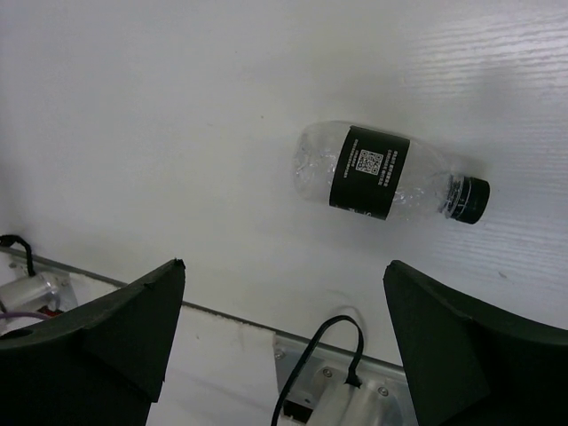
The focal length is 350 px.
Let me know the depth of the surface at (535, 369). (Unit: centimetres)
5.9 cm.
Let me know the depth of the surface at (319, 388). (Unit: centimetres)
35.4 cm.
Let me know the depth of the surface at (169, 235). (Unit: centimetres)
44.1 cm.
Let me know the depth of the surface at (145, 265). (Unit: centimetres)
48.7 cm.
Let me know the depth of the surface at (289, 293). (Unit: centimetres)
37.6 cm.
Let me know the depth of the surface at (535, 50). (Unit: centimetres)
21.5 cm.
